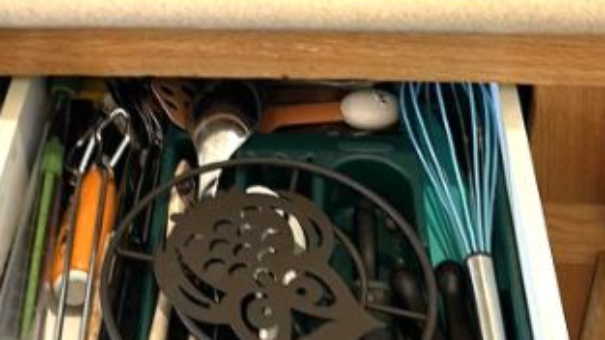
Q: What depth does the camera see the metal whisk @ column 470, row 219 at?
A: 123.8 cm
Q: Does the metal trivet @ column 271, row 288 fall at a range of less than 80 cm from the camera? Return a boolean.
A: false
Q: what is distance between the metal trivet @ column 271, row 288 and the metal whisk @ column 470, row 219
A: 18.9 cm
